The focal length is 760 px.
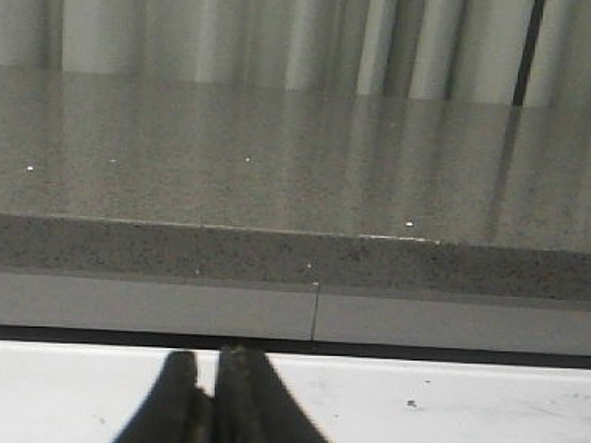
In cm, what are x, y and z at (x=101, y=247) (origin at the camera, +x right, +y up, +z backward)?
(-13.3, -1.8, -51.5)

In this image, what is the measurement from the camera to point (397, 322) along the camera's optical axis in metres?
0.573

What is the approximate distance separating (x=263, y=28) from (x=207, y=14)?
0.312ft

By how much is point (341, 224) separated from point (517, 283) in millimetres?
131

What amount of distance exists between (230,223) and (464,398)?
0.199 metres

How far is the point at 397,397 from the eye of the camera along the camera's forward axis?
1.719 ft

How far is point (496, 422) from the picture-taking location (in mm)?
510

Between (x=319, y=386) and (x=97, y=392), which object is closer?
(x=97, y=392)

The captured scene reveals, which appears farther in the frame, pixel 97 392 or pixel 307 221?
pixel 307 221

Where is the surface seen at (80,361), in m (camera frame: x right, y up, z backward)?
(-0.148, -0.097, -0.514)

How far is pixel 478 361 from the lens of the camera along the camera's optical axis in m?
0.593

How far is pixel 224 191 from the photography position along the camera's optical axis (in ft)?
1.978

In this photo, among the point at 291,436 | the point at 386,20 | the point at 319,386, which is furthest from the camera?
the point at 386,20

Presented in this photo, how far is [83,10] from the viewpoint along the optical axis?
1.068 meters

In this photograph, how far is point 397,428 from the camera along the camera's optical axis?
0.487 meters

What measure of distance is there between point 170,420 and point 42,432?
0.374m

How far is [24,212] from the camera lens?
50.4 centimetres

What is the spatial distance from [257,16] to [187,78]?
13.9 cm

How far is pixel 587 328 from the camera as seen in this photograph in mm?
591

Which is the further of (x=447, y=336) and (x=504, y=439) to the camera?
(x=447, y=336)

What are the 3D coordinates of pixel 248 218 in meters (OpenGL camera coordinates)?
(-0.034, 0.002, -0.546)

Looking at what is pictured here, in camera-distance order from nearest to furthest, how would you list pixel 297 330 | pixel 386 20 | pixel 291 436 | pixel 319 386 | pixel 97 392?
pixel 291 436 → pixel 97 392 → pixel 319 386 → pixel 297 330 → pixel 386 20

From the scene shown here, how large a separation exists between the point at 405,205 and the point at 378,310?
0.098 metres
